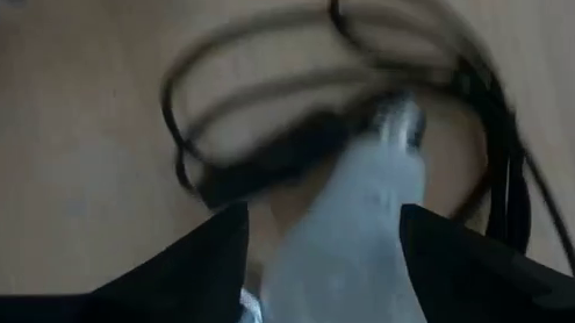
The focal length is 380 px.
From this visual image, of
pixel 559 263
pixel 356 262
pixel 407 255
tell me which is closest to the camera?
pixel 407 255

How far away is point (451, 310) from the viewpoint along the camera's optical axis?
0.261 feet

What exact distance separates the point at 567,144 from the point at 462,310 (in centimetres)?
13.0

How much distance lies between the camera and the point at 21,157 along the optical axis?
0.541ft

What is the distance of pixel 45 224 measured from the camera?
167 millimetres

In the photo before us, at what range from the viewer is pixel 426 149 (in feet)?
0.538

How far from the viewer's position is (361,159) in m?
0.154

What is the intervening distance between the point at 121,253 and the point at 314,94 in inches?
4.35

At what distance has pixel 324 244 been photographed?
0.475ft

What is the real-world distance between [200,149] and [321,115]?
5.4 cm

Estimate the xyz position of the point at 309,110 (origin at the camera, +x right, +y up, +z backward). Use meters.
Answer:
(0.010, 0.022, -0.163)

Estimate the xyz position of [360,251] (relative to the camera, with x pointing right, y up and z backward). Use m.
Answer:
(0.027, -0.033, -0.140)

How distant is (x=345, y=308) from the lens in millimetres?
138

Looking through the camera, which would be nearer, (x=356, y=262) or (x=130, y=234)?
(x=356, y=262)

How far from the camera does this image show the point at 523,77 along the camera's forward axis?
0.162 meters

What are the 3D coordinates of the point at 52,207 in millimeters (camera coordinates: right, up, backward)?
(-104, -20, -166)

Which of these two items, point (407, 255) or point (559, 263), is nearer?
point (407, 255)

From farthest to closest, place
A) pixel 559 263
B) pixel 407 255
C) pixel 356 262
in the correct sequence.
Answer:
1. pixel 559 263
2. pixel 356 262
3. pixel 407 255

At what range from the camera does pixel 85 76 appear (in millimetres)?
163

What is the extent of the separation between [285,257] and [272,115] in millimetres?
60

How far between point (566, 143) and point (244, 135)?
141 millimetres

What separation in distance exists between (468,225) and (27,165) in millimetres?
196
